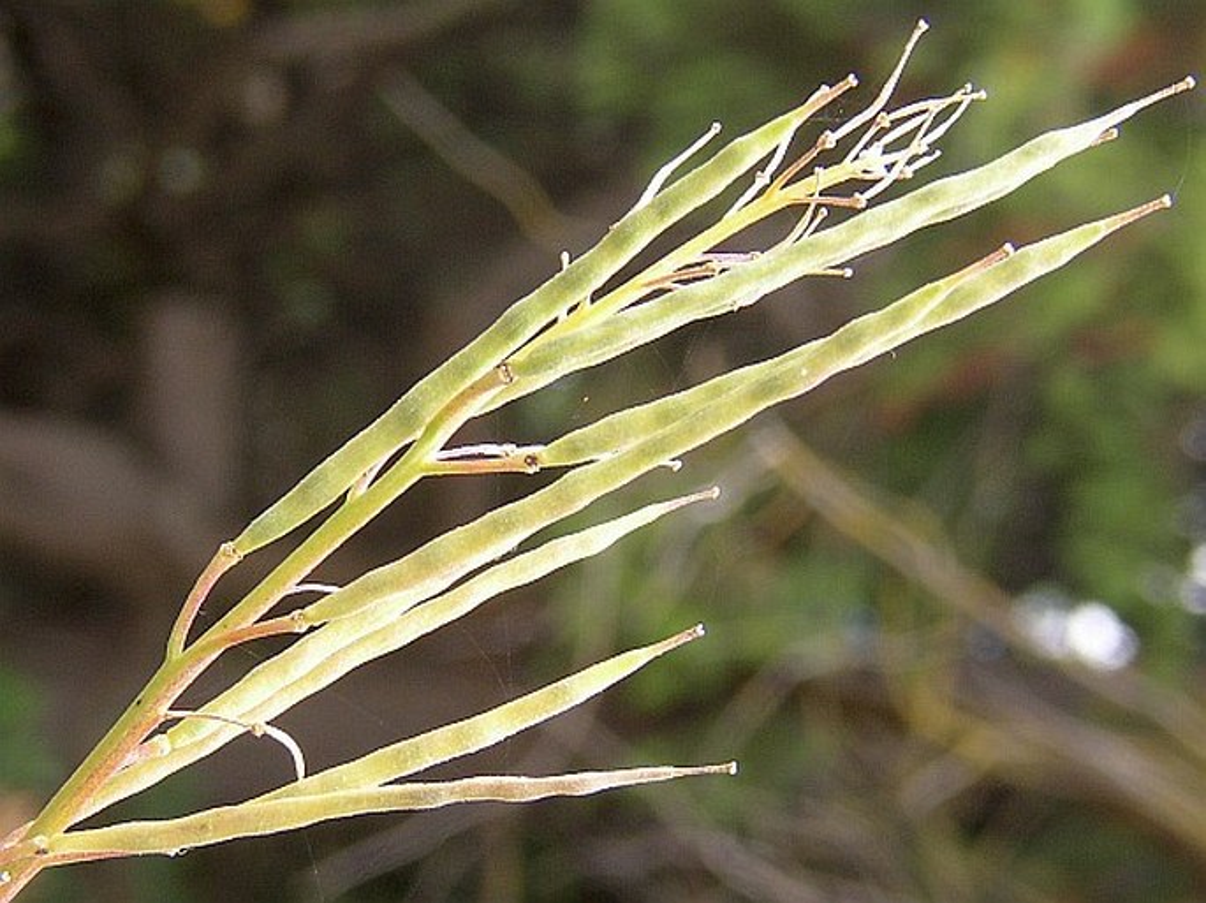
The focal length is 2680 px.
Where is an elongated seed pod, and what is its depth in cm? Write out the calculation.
Position in the image: (344, 805)
Opposite edges: (43, 852), (735, 763)
Size in pixels = sqrt((735 - 43)^2 + (852 - 763)^2) = 698 px
Physical size ≈ 4.4 cm
Distance from the camera = focal length * physical size / size in pixels = 2680 * 4.4 / 698 = 16.9 cm
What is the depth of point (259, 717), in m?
0.172
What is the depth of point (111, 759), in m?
0.168
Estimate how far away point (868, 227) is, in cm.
17.1
